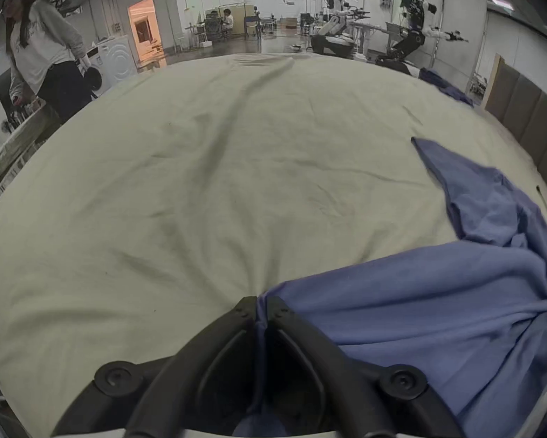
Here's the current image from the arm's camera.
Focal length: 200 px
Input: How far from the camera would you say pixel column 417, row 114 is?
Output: Roughly 295 millimetres
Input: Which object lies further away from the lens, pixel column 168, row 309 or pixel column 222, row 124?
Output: Pixel column 222, row 124
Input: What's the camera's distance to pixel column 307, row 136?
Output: Roughly 215 millimetres
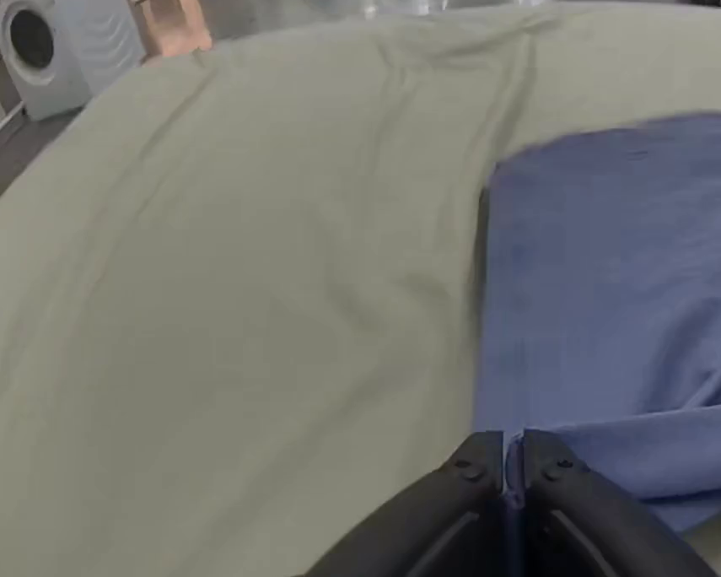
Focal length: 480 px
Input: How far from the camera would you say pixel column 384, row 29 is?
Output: Roughly 733 millimetres
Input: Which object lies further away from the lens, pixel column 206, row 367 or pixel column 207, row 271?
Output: Pixel column 207, row 271
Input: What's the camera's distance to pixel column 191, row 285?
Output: Roughly 398 millimetres
